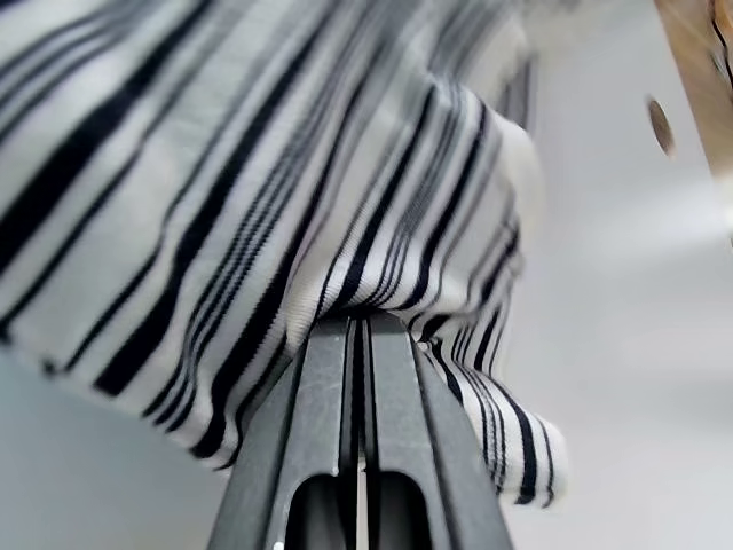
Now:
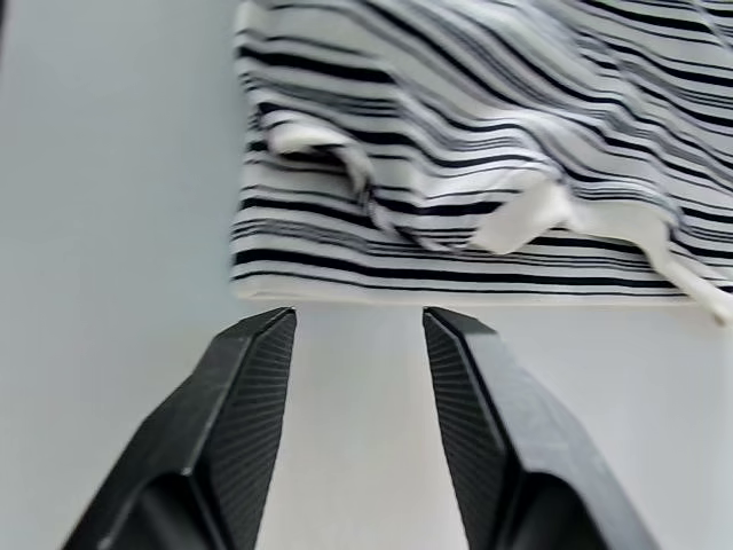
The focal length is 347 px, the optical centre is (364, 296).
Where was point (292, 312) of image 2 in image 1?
moved
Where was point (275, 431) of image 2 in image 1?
on the gripper
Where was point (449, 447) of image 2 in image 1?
on the gripper
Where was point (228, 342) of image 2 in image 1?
on the gripper
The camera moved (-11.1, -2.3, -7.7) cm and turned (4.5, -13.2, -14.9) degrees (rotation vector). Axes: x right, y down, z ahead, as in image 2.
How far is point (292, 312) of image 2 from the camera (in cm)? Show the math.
In image 1: it moved, so can't triangulate
Depth ≈ 9.3 cm
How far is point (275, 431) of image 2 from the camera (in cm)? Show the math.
In image 1: it moves with the camera, so can't triangulate
Depth ≈ 8.2 cm
